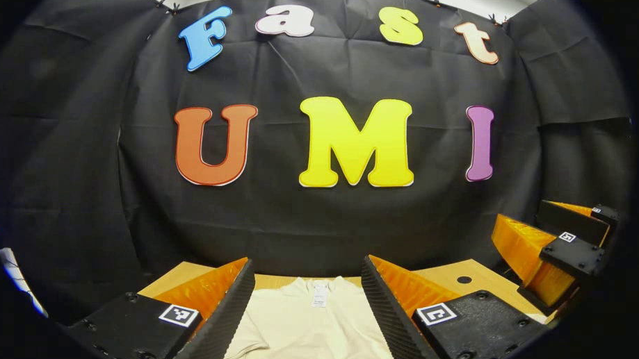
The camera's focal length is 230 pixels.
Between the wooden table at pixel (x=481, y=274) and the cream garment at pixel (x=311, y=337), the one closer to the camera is the cream garment.
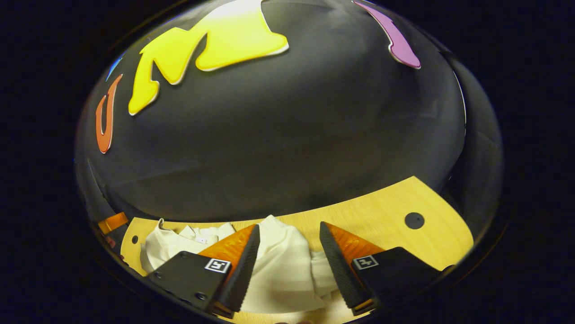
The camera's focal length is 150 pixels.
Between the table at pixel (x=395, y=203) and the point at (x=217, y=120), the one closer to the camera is the point at (x=217, y=120).
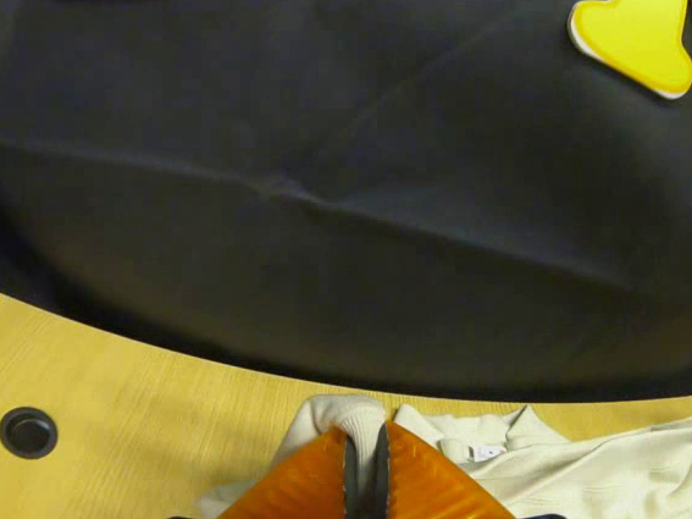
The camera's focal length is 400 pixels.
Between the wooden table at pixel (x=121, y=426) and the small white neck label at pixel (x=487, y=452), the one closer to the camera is the wooden table.
